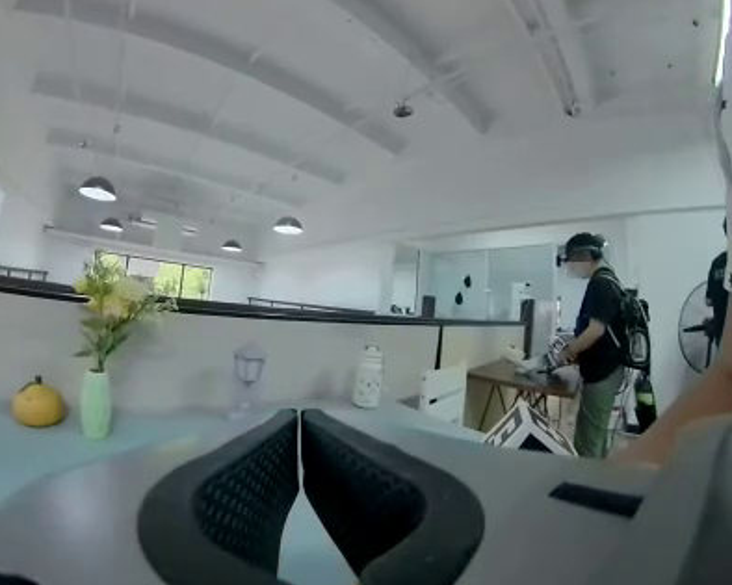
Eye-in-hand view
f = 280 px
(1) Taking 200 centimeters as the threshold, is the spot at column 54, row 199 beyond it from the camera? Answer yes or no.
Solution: yes
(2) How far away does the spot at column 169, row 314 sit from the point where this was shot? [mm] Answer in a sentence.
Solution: The spot at column 169, row 314 appears at a camera distance of 523 millimeters.
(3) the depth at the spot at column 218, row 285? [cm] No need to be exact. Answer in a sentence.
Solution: The spot at column 218, row 285 appears at a camera distance of 517 centimeters.
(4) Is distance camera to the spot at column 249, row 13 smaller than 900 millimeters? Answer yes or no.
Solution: no
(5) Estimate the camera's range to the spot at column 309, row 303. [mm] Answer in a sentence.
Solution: The estimated depth of the spot at column 309, row 303 from the camera is 5578 millimeters.
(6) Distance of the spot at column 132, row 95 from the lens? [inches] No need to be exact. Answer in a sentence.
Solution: From the lens, the spot at column 132, row 95 is about 98 inches away.
